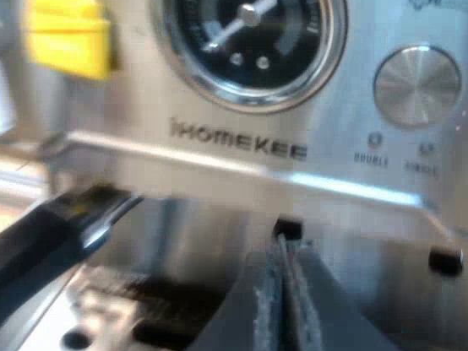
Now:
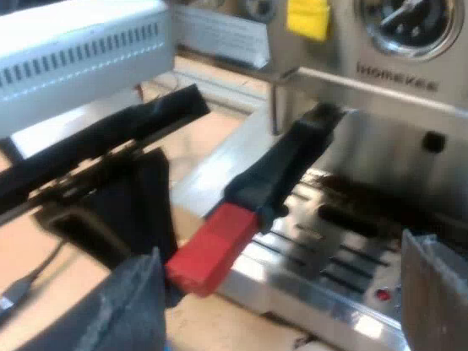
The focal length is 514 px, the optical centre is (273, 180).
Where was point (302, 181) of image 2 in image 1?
[107, 292]
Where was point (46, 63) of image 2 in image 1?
out of view
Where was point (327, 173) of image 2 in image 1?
[141, 275]
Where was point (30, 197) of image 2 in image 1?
out of view
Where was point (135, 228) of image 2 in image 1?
out of view
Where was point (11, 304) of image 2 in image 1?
out of view
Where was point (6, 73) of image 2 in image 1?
out of view
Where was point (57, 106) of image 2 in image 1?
out of view
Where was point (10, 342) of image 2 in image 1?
out of view
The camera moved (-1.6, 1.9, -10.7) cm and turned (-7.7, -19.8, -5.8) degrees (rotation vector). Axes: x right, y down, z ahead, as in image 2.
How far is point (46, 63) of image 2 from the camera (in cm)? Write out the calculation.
Same point in image 1: out of view, so can't triangulate
Depth by eye ≈ 20.6 cm
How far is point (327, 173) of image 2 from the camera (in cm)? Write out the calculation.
Same point in image 1: (141, 275)
Lens distortion: small
Without the rotation = (141, 275) rotated by (7.7, 19.8, 5.8) degrees = (317, 198)
Disparity in y = 198 − 173 = 25 px
Pixels from centre = 198 − 180 = 18 px
Depth = (focal length × move down − pixels from centre × move ahead) / disparity = (514 × 1.9 − 18 × (-10.7)) / 25 = (976.6 − (-192.6)) / 25 = 1169.2 / 25 = 46.8 cm
